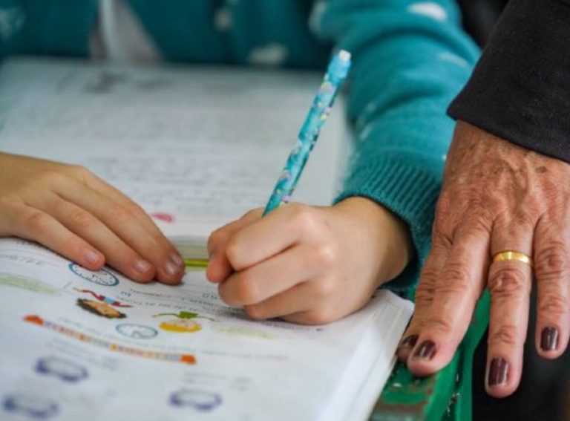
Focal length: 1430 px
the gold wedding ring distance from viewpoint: 755 mm
